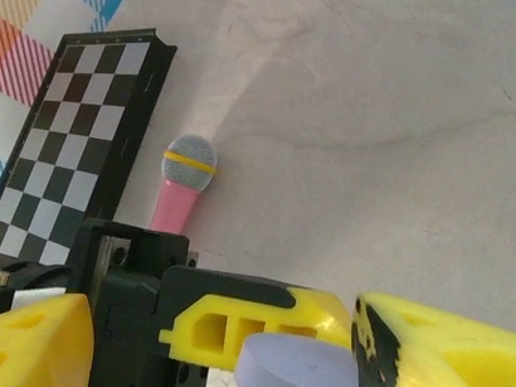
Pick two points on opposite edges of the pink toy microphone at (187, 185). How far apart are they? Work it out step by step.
Real size: about 4.0 cm
Edge pixels: (162, 180), (204, 189)
Size in pixels = sqrt((204 - 162)^2 + (189 - 180)^2) = 43 px
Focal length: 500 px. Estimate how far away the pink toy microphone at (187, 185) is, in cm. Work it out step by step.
Distance from the camera = focal length * real size / size in pixels = 500 * 4.0 / 43 = 46.5 cm
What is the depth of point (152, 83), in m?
0.57
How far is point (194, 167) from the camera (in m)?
0.45
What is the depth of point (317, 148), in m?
0.43
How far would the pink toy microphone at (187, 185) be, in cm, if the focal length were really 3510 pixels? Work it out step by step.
Distance from the camera = focal length * real size / size in pixels = 3510 * 4.0 / 43 = 326.5 cm
